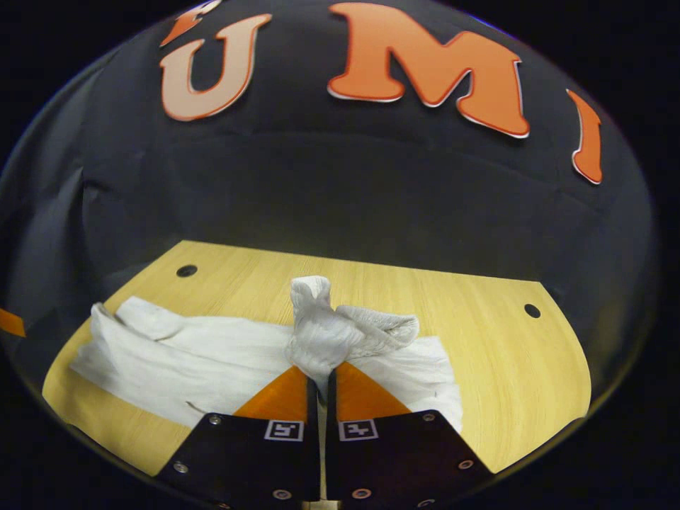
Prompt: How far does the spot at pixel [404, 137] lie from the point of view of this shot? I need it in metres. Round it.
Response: I'd estimate 0.32 metres.

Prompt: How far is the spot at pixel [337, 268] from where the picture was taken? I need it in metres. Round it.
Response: It's about 0.45 metres away.

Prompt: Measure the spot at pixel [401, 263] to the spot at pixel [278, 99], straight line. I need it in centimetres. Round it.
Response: Looks like 45 centimetres.

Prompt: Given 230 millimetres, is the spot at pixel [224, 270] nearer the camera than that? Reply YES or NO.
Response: NO.

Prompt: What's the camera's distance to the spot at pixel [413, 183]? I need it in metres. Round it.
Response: 0.37 metres from the camera.

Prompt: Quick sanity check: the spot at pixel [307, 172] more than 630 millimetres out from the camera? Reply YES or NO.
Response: NO.

